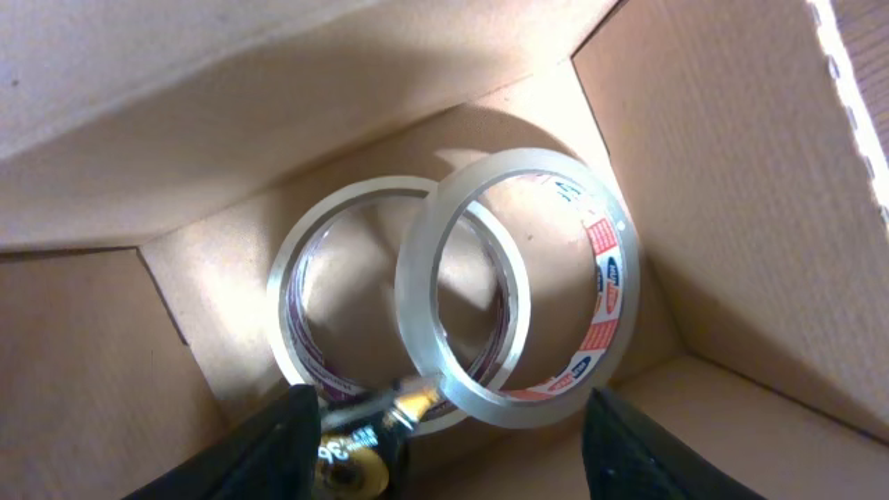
- L/R of the tape roll near (532, 407) w.r.t. gripper: Right.
- forward distance from the jaw tips along the gripper's axis to the tape roll near (532, 407): 0.04 m.
